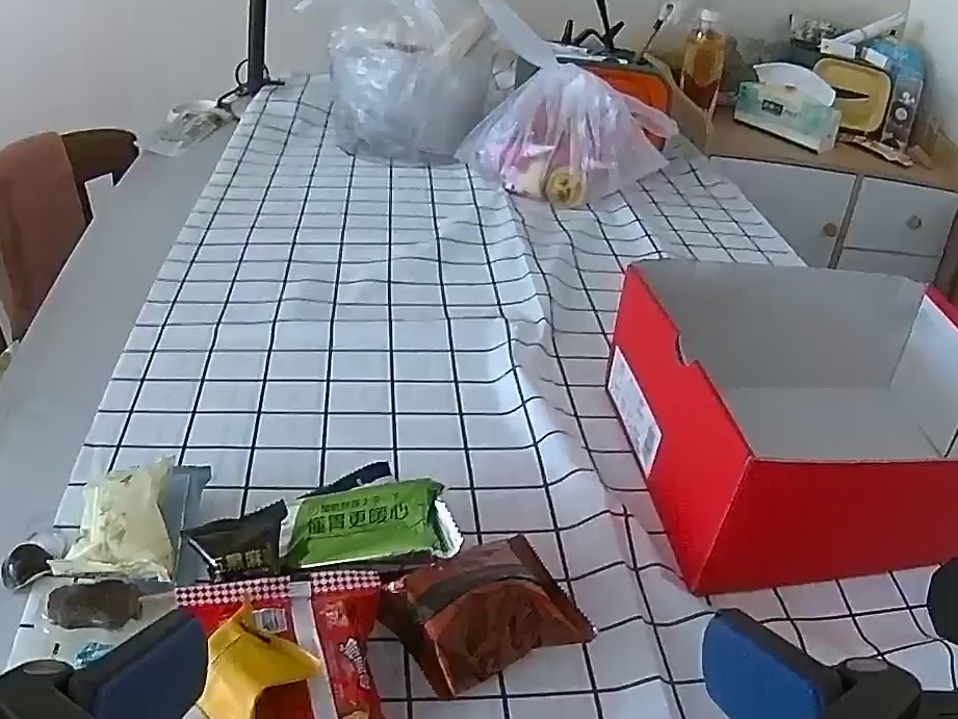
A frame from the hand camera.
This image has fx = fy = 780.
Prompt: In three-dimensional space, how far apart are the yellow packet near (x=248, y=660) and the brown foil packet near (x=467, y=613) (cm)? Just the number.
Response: 10.5

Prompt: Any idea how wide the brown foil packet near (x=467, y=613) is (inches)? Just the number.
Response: 3.2

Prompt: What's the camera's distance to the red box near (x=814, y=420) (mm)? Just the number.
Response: 576

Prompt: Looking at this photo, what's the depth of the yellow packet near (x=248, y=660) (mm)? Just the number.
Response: 314

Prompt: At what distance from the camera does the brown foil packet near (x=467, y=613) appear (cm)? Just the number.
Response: 35.9

